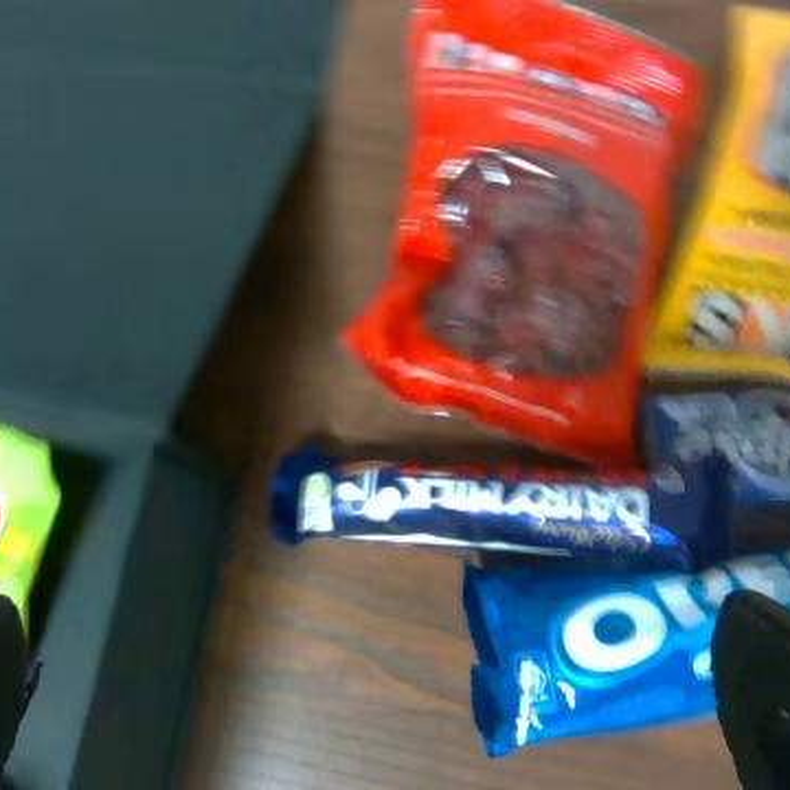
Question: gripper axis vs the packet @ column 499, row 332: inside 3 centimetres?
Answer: Nope

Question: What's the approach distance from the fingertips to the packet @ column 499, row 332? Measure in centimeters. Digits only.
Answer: 15.3

